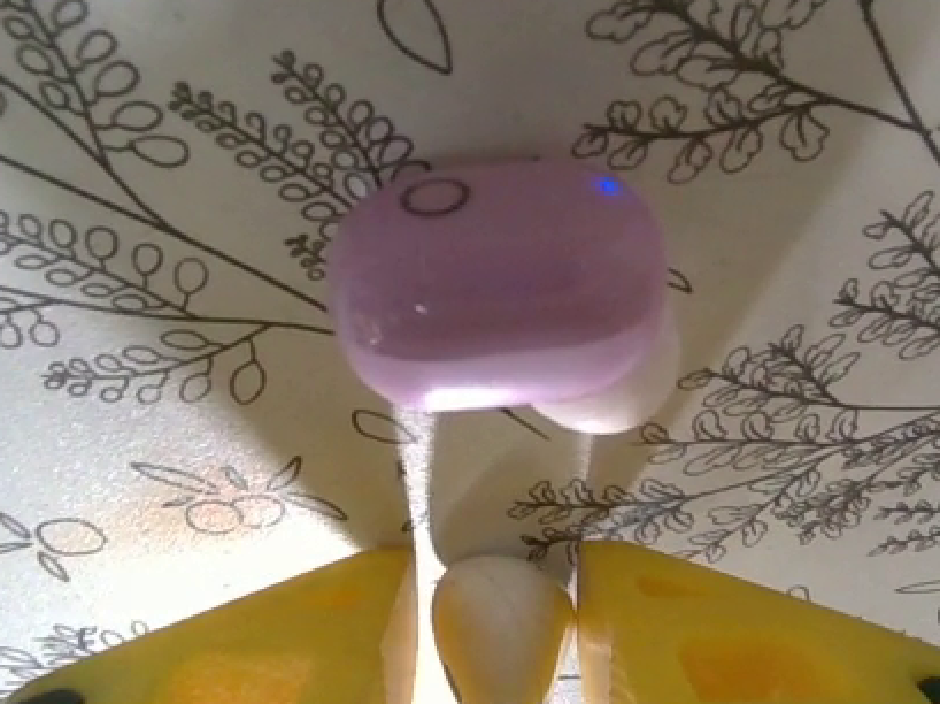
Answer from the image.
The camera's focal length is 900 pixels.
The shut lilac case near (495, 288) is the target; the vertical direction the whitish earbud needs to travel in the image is up.
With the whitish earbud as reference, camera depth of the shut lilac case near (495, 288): closer.
